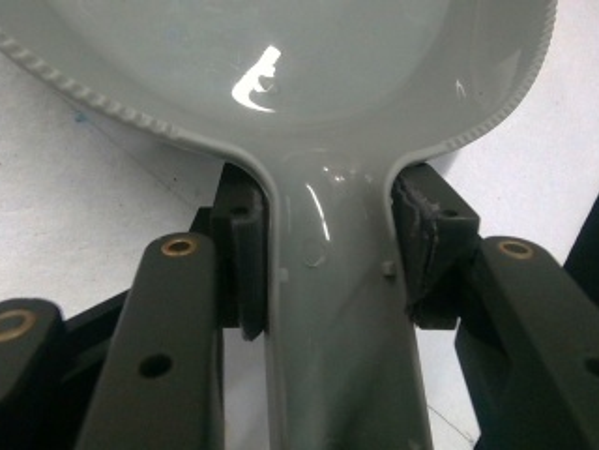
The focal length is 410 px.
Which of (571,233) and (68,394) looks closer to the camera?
(68,394)

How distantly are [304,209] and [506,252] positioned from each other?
0.043 metres

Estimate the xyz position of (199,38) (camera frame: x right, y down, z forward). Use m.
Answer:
(-0.028, -0.051, 0.112)

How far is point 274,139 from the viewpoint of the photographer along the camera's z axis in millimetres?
109

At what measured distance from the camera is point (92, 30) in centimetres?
10.2

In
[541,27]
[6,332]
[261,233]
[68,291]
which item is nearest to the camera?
[6,332]

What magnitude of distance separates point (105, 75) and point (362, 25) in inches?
3.23

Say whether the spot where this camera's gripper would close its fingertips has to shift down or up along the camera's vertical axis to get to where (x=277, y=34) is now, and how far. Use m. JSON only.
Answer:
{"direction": "up", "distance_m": 0.052}

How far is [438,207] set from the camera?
8.1cm

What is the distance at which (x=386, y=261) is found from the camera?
0.299 ft

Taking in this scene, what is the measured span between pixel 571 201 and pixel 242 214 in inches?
5.73

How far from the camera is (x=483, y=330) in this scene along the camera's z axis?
0.073m

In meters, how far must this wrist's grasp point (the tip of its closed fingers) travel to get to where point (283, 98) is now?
0.035

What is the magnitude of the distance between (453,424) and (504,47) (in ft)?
0.398

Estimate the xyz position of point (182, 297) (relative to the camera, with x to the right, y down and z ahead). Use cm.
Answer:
(-1.8, 1.1, 6.4)

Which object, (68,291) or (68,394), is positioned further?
(68,291)

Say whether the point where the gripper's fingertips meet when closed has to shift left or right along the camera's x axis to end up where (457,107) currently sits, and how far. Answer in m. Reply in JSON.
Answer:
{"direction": "right", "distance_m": 0.041}

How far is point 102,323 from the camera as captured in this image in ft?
0.231

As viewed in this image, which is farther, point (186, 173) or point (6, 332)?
point (186, 173)

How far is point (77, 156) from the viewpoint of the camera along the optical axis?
107 mm

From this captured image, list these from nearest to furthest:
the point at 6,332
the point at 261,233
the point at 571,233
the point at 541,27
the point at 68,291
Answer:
1. the point at 6,332
2. the point at 261,233
3. the point at 68,291
4. the point at 541,27
5. the point at 571,233

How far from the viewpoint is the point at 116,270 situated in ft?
0.348

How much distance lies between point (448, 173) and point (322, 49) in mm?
61

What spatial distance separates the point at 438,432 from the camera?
130 mm

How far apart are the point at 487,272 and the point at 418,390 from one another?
0.028 metres

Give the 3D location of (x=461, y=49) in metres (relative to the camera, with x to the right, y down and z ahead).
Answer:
(0.054, -0.058, 0.134)

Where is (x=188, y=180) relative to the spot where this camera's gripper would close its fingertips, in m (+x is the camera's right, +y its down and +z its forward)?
(-0.036, -0.008, 0.007)
